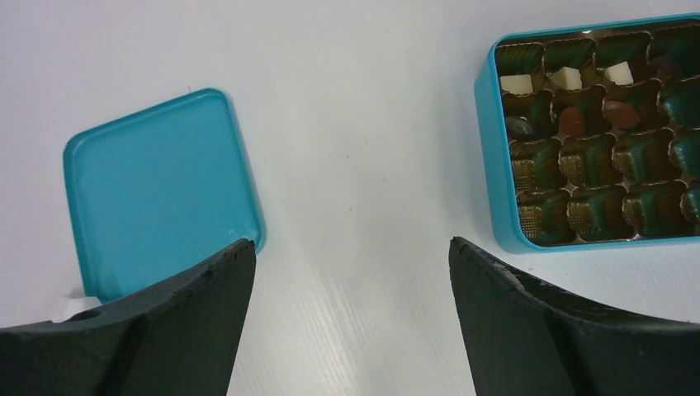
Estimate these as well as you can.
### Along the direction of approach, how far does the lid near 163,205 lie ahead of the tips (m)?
~0.145 meters

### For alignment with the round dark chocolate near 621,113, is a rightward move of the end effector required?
Yep

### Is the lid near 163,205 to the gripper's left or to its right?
Left

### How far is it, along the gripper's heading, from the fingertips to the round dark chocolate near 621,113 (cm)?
~16.2 centimeters

